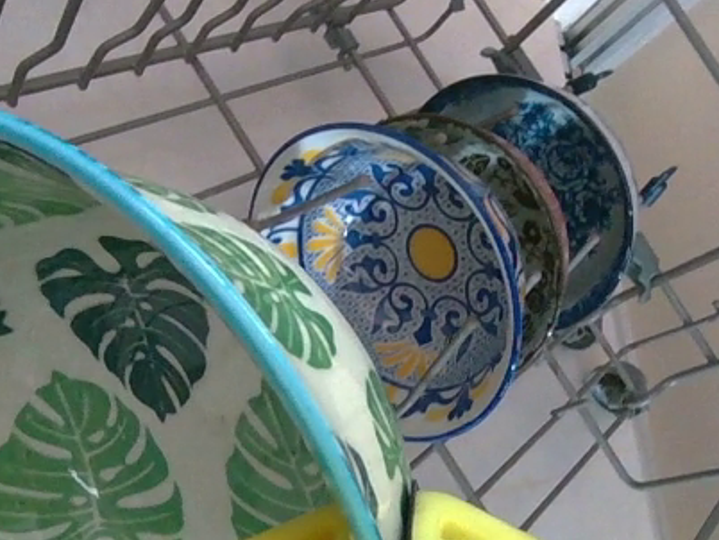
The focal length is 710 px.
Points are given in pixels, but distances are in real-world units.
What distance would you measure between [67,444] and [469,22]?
1.424ft

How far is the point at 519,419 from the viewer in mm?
358

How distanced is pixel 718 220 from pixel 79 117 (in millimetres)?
401

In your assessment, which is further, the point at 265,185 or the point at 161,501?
the point at 265,185

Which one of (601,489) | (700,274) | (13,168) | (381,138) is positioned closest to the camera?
(13,168)

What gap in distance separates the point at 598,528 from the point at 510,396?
91 mm

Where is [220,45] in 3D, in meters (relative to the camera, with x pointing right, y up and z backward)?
(-0.066, 0.107, -0.341)

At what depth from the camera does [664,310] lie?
19.20 inches

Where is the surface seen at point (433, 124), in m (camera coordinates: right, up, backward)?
(0.029, 0.056, -0.270)

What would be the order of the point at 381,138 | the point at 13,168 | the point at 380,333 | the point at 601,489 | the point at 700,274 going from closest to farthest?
the point at 13,168
the point at 381,138
the point at 380,333
the point at 601,489
the point at 700,274

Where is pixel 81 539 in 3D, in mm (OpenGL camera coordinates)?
(-55, -54, -141)

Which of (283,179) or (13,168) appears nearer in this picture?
(13,168)

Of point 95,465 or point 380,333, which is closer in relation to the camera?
point 95,465

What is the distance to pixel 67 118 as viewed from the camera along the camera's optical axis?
30.3 centimetres

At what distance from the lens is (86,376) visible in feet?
0.46

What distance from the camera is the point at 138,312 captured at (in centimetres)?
13.0

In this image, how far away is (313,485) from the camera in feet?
0.40

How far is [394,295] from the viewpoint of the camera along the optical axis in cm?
29.4

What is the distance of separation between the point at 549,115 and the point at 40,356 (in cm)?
22.5

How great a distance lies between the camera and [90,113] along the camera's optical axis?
30.9 centimetres

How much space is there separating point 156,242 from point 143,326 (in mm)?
69

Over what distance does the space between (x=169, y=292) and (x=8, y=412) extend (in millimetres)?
45

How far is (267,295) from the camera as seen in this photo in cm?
7.8
